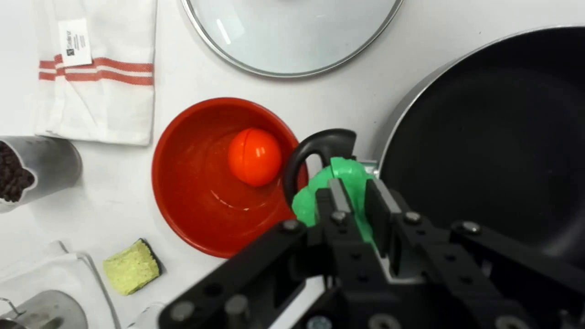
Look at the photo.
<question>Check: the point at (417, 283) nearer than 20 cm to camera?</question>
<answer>yep</answer>
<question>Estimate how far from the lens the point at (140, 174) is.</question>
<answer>Close to 41.2 cm.</answer>
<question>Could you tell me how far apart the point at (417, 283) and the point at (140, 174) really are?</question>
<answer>Around 38.6 cm, point to point.</answer>
